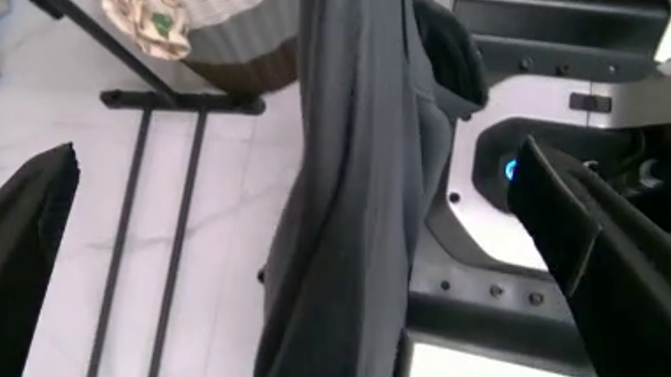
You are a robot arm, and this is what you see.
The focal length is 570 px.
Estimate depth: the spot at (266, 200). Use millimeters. 1186 millimeters.
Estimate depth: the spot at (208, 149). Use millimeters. 1232 millimeters.
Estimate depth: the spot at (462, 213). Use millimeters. 401 millimeters.
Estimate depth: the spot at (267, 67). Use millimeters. 1115 millimeters.
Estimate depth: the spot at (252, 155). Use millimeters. 1215 millimeters.
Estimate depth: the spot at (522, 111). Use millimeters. 416 millimeters.
